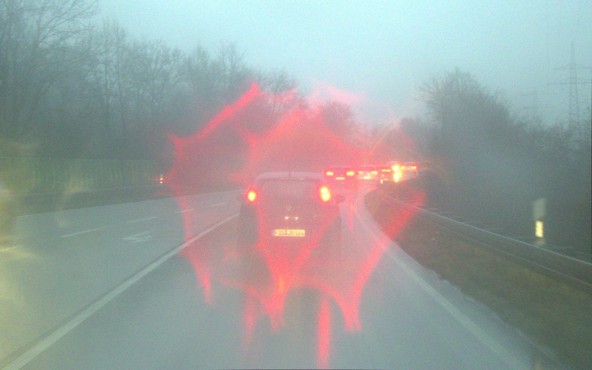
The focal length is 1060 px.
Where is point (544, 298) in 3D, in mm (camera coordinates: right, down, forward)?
(2887, 1339, 12204)

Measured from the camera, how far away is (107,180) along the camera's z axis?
142 ft

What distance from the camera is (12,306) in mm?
11550

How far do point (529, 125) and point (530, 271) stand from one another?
53.4 ft

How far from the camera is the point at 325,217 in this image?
50.8 ft

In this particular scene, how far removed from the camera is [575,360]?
8482 millimetres

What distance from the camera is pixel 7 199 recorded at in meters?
20.0

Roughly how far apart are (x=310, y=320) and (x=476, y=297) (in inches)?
132

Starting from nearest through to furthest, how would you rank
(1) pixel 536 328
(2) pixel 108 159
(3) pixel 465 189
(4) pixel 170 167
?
(1) pixel 536 328 < (3) pixel 465 189 < (2) pixel 108 159 < (4) pixel 170 167

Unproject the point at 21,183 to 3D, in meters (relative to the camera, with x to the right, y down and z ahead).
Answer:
(-9.01, 0.08, 34.86)

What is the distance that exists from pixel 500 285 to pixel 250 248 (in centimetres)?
384

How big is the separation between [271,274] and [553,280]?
15.8 ft

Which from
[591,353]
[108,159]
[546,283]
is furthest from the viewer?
[108,159]

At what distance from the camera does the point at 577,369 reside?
8279mm

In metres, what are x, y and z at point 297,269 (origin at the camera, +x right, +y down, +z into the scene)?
(0.04, 1.28, 15.47)

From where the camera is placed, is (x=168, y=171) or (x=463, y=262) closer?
(x=463, y=262)

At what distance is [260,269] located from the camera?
1545cm

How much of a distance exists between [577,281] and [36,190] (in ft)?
87.0

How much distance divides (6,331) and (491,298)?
18.6ft

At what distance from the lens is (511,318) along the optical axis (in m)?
10.9

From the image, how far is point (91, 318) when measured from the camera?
10637mm

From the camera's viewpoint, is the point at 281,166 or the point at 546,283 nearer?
the point at 546,283

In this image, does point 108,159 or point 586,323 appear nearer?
point 586,323
